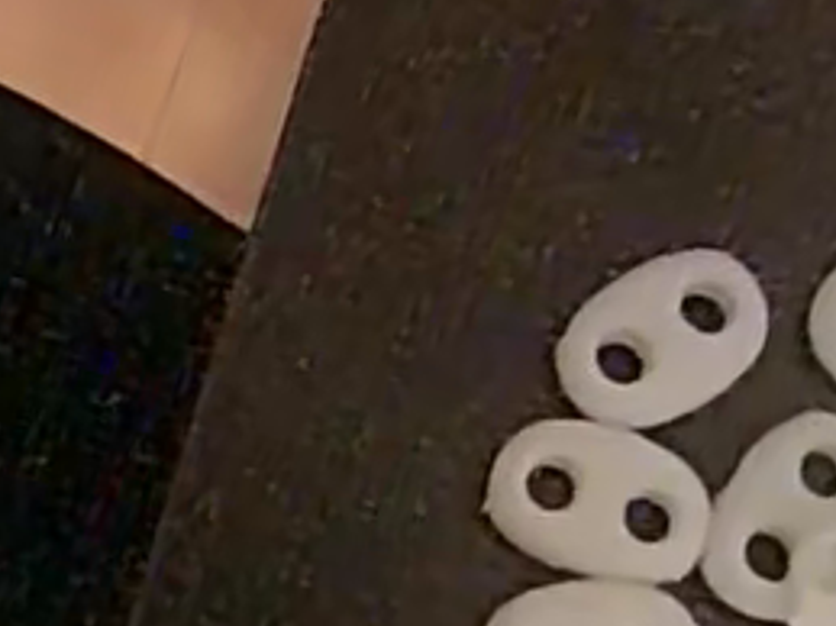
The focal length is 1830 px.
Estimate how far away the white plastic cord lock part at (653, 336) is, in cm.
18.7
